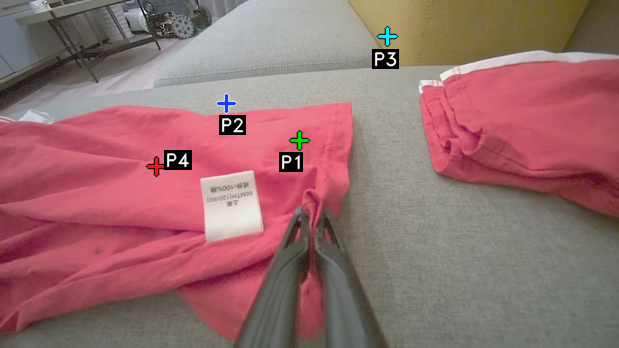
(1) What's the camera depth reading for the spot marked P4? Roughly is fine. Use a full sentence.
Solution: Judging by eye, the spot marked P4 is 17 centimeters from the camera.
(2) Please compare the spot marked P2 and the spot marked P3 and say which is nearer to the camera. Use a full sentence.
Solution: Of the spot marked P2 and the spot marked P3, the shallower in depth is the spot marked P2.
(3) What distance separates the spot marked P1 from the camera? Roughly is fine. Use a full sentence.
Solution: In this image, the depth of the spot marked P1 is roughly 16 centimeters.
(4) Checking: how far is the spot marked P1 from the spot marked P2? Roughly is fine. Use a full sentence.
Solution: The vector from the spot marked P1 to the spot marked P2 has a length of 17 centimeters.
